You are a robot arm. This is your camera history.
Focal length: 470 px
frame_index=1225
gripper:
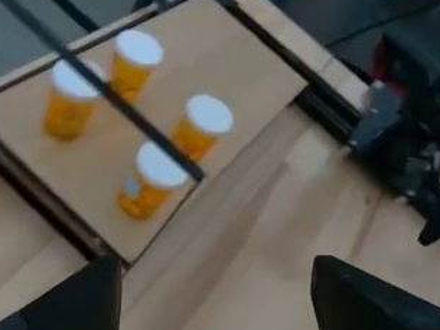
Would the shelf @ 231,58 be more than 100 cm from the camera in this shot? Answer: nope
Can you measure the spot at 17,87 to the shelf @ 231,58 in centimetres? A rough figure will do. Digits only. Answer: 29
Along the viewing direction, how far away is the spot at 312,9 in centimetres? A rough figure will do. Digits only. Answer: 287
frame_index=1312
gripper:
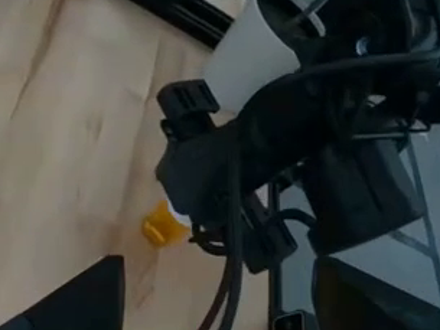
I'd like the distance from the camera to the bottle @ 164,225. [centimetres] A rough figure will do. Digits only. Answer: 48
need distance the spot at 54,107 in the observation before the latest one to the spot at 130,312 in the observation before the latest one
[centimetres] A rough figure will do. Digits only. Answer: 19
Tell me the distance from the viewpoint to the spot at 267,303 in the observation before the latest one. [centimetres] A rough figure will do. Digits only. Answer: 49
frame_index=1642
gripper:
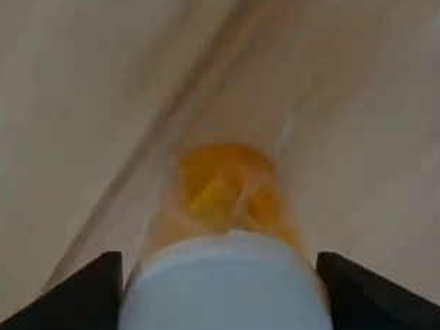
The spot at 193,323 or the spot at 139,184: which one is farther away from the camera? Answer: spot at 139,184
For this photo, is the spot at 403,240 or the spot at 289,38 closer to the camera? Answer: spot at 289,38
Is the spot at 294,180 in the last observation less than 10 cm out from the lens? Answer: nope
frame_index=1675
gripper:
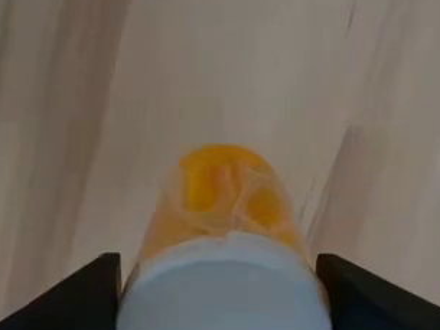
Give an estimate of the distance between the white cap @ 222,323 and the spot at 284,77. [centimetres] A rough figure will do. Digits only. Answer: 15
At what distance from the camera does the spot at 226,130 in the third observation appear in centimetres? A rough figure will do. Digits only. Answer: 15
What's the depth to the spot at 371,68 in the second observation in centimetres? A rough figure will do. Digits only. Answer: 28
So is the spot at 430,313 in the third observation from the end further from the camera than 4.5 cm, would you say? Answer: yep
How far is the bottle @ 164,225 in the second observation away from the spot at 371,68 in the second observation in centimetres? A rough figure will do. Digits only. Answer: 27
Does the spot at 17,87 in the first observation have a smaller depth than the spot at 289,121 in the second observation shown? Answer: nope
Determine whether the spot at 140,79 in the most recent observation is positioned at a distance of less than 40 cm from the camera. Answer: yep
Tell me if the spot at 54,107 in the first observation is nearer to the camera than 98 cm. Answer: yep
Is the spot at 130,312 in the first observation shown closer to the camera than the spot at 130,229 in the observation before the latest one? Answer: nope
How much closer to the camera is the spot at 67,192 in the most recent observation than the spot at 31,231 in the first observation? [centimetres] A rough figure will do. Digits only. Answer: 19
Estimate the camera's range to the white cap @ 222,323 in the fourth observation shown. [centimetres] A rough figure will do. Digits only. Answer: 9
